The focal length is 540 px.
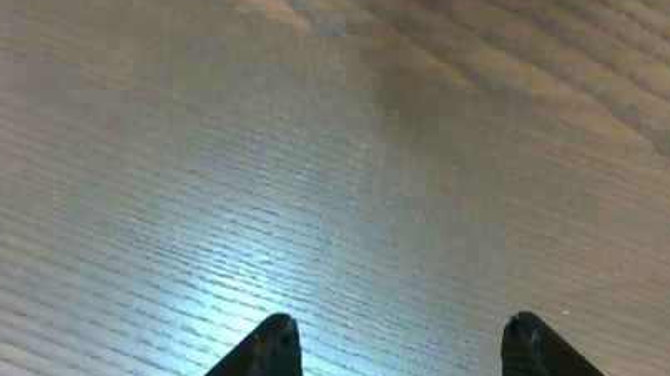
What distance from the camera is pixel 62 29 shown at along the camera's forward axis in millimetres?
233

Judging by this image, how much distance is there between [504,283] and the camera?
240 millimetres

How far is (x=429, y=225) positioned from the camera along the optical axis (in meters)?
0.238

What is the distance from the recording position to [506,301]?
241mm

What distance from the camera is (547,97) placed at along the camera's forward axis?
0.228 metres

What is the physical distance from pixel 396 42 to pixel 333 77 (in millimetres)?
31

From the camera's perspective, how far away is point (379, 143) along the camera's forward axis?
23.4 centimetres

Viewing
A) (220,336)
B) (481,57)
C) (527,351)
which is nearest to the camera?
(527,351)

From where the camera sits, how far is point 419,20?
0.226 meters

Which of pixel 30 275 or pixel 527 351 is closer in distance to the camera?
pixel 527 351

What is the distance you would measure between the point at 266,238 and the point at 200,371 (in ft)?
0.215

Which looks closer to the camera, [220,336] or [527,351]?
[527,351]

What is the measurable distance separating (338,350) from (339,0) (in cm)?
15.2

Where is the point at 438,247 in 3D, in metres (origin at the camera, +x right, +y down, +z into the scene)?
(0.046, 0.026, 0.239)

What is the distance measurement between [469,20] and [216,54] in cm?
10.9

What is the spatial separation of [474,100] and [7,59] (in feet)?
0.642

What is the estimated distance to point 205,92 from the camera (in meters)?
0.234

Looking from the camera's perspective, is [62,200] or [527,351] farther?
[62,200]

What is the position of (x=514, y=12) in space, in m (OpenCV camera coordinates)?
(0.079, -0.077, 0.224)

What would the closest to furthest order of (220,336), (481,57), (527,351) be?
(527,351) → (481,57) → (220,336)

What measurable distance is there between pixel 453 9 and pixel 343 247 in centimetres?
11.4

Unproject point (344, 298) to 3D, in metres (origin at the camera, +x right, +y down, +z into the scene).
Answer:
(0.005, 0.048, 0.243)

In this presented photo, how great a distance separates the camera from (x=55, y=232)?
0.801 feet
